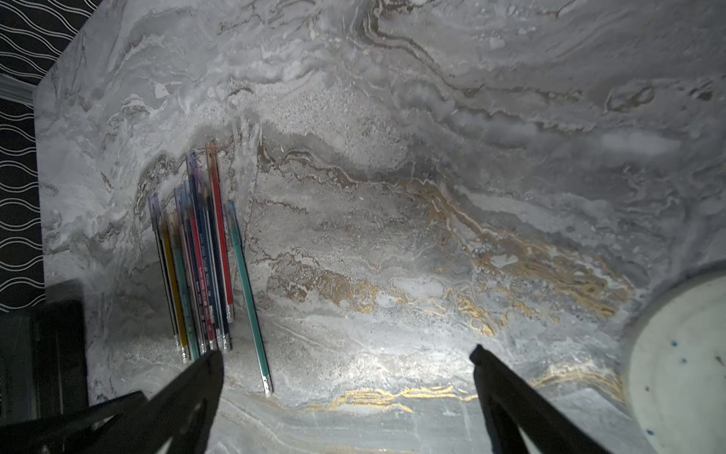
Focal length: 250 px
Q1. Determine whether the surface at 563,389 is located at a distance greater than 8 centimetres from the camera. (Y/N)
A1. Y.

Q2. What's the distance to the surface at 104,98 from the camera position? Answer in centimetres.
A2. Somewhere near 42.9 centimetres.

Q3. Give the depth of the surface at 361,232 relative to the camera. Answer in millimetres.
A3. Depth: 222 millimetres.

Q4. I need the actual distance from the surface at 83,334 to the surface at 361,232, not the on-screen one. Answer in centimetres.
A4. roughly 55.2 centimetres

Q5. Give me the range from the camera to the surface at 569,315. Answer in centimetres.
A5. 15.9 centimetres, roughly.

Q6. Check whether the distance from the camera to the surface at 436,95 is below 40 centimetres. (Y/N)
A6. Y.

